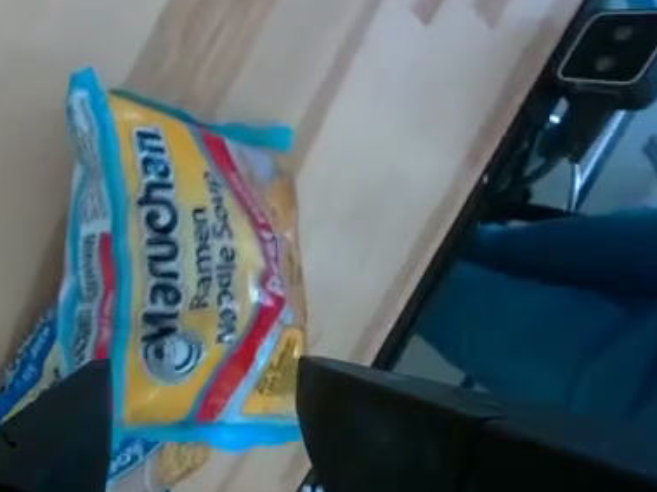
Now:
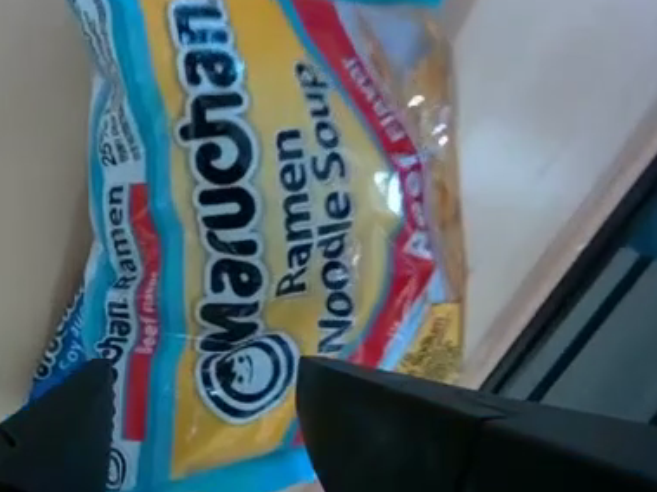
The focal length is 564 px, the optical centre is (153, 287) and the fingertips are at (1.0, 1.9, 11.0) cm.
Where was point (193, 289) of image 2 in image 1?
[138, 301]
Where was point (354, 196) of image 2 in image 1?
[237, 250]
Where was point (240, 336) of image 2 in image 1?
[166, 333]
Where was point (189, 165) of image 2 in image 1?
[140, 221]
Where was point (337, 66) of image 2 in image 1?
[226, 176]
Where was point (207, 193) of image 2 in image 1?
[150, 239]
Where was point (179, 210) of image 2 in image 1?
[132, 249]
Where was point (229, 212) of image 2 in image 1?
[163, 252]
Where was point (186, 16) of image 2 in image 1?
[142, 136]
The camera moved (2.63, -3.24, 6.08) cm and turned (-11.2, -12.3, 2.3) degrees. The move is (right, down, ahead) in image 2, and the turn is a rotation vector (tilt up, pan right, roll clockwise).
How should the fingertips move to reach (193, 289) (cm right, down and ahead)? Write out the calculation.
In image 1: (138, 301)
Lens distortion: small
Corrected for the turn = (138, 301) rotated by (11.2, 12.3, -2.3) degrees = (260, 187)
Parallax in y = 187 - 289 = -102 px
Pixels from centre = 187 - 287 = -100 px
Depth = (focal length * move down - pixels from centre * move ahead) / parallax = (564 * (-3.24) - (-100) * 6.08) / (-102) = (-1827.36 - (-608)) / (-102) = -1219.36 / (-102) = 12.0 cm
Right of the camera = (x - centre x) * depth / focal length = (193 - 153) * 12.0 / 564 = 0.9 cm
Down from the camera = (y - centre y) * depth / focal length = (289 - 287) * 12.0 / 564 = 0.0 cm
From the fingertips = (right, down, depth) - fingertips = (0.9, 0.0, 12.0) - (1.0, 1.9, 11.0) = (-0.1, -1.9, 1.0) cm
Is that point where the fingertips would close? no
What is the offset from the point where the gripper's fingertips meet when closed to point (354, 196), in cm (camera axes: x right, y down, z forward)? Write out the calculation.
In image 1: (237, 250)
Lens distortion: small
Corrected for the turn = (237, 250) rotated by (11.2, 12.3, -2.3) degrees = (369, 124)
Parallax in y = 124 - 196 = -72 px
Pixels from centre = 124 - 287 = -163 px
Depth = (focal length * move down - pixels from centre * move ahead) / parallax = (564 * (-3.24) - (-163) * 6.08) / (-72) = (-1827.36 - (-991.04)) / (-72) = -836.32 / (-72) = 11.6 cm
Right of the camera = (x - centre x) * depth / focal length = (354 - 153) * 11.6 / 564 = 4.1 cm
Down from the camera = (y - centre y) * depth / focal length = (196 - 287) * 11.6 / 564 = -1.9 cm
From the fingertips = (right, down, depth) - fingertips = (4.1, -1.9, 11.6) - (1.0, 1.9, 11.0) = (3.1, -3.8, 0.6) cm
Is that point where the fingertips would close? no
